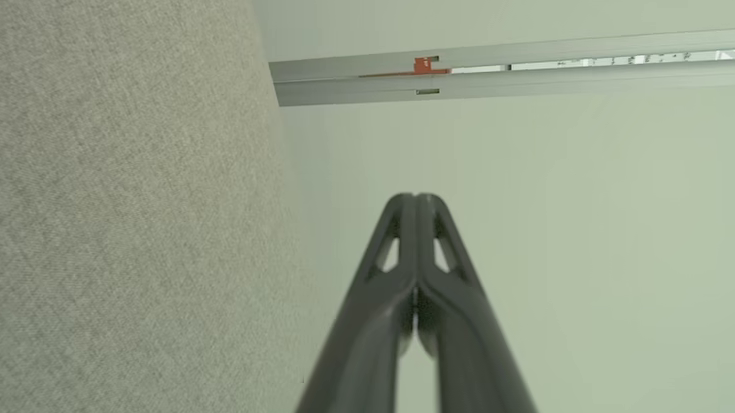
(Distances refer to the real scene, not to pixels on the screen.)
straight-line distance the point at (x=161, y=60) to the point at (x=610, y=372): 1057 millimeters
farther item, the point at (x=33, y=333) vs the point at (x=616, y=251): the point at (x=616, y=251)
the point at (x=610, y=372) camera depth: 998 millimeters
